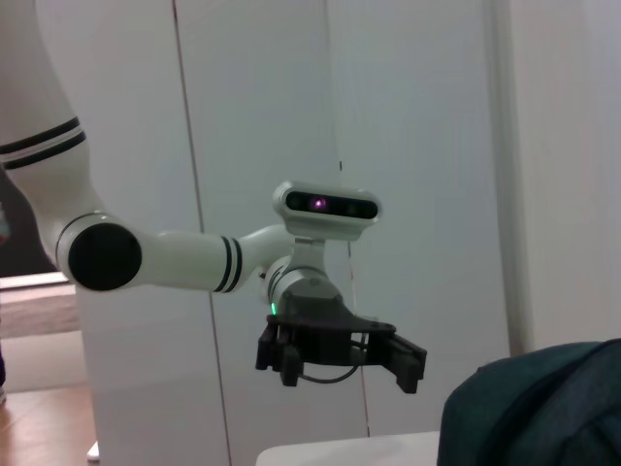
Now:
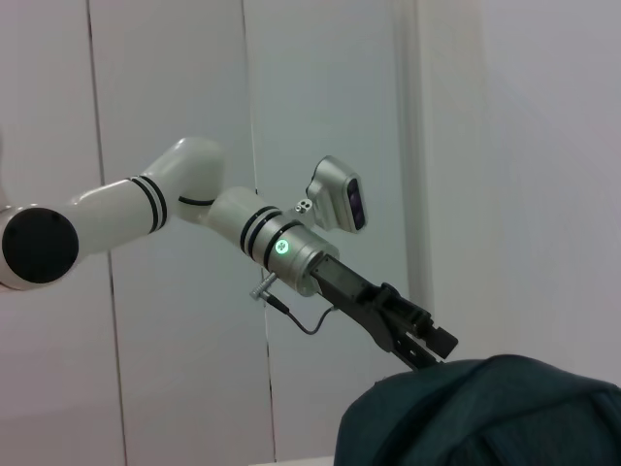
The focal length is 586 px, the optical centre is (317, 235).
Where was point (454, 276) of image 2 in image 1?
[550, 247]
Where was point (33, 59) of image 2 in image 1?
[123, 49]
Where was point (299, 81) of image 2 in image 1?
[380, 51]
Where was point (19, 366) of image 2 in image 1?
[127, 341]
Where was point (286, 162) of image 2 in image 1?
[369, 136]
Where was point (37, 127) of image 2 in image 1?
[130, 115]
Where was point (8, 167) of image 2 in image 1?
[106, 155]
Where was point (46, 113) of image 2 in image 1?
[138, 101]
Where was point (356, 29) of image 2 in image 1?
out of view
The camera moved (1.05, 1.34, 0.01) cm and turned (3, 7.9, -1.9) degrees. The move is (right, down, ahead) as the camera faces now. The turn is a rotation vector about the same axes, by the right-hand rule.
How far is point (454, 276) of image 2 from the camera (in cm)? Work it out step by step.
In image 1: (550, 247)
Lens distortion: small
Corrected for the turn = (550, 247) rotated by (-3, -7.9, 1.9) degrees = (460, 283)
Disparity in y = 283 - 276 = 7 px, too small to triangulate
Depth by eye ≈ 116.8 cm
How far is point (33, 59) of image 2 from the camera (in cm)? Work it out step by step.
In image 1: (123, 49)
Lens distortion: small
Corrected for the turn = (123, 49) rotated by (-3, -7.9, 1.9) degrees = (39, 65)
Disparity in x = 39 - 33 = 6 px, too small to triangulate
Depth by eye ≈ 122.8 cm
